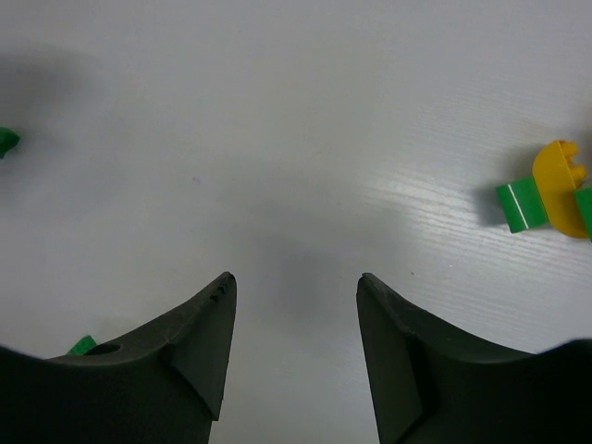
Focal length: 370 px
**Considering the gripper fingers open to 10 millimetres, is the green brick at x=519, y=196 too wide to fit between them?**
Yes.

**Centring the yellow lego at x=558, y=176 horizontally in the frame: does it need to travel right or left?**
left

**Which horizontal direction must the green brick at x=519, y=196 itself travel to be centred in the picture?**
left

